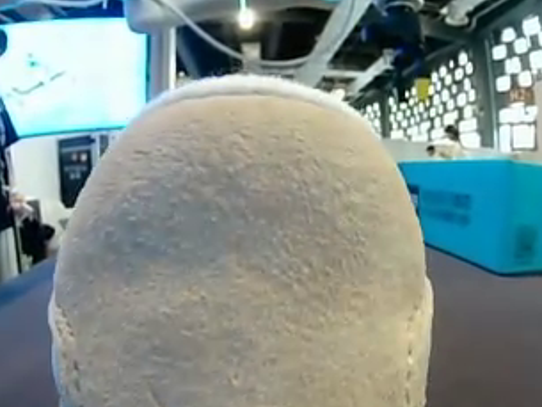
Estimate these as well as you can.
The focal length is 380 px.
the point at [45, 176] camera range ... 388.4cm.
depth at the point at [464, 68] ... 639.6cm.
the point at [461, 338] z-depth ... 23.6cm.
